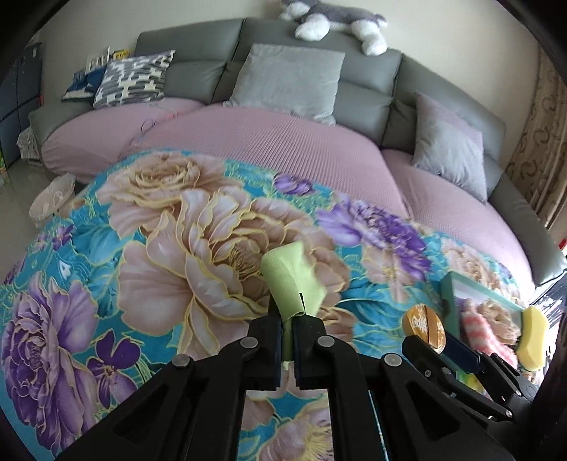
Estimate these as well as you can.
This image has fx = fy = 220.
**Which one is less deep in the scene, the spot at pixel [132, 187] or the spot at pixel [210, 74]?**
The spot at pixel [132, 187]

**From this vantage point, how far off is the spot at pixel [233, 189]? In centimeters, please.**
31.4 centimetres

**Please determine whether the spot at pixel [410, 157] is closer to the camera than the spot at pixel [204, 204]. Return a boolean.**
False

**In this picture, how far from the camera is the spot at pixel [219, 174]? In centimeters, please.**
33.8 centimetres

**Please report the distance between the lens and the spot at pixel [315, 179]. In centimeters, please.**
40.1 centimetres

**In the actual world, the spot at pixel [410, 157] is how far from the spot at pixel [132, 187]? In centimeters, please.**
91.1 centimetres

